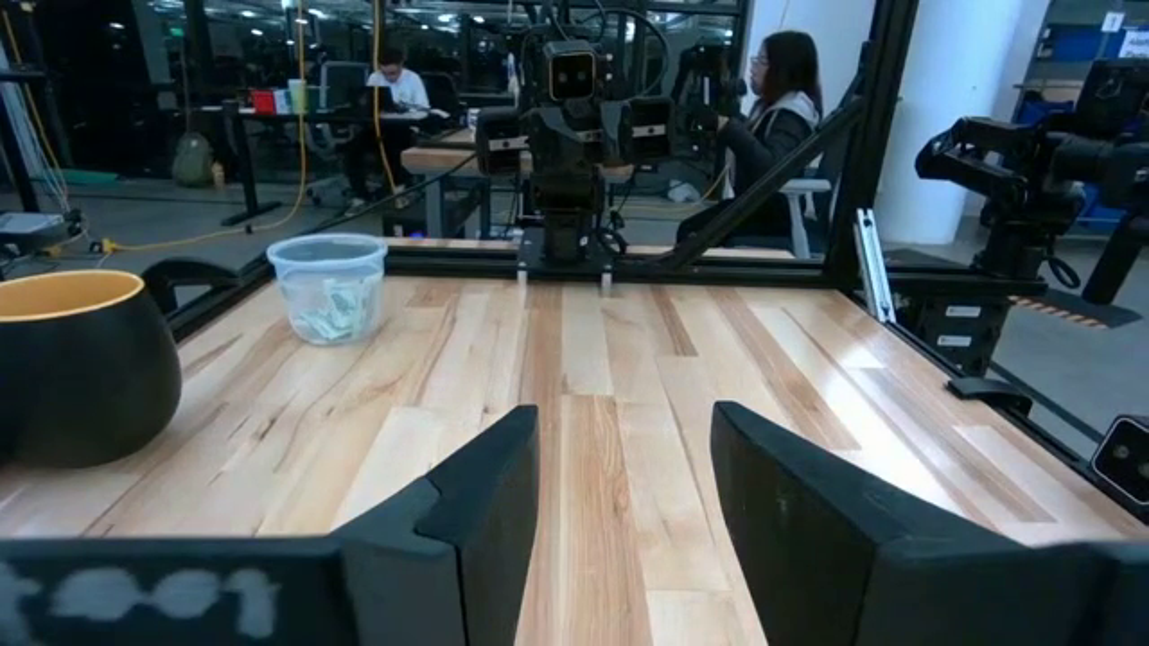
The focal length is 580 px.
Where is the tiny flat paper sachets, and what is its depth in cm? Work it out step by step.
Position in the image: (333, 309)
Edges: (291, 314), (377, 307)
Apparent size = sqrt((377 - 291)**2 + (314 - 307)**2) = 86 px
True size ~ 7.6 cm
Depth = focal length * true size / apparent size = 580 * 7.6 / 86 = 51.3 cm
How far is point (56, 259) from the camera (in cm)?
304.0
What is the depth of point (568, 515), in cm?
34.7
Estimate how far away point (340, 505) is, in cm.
34.6
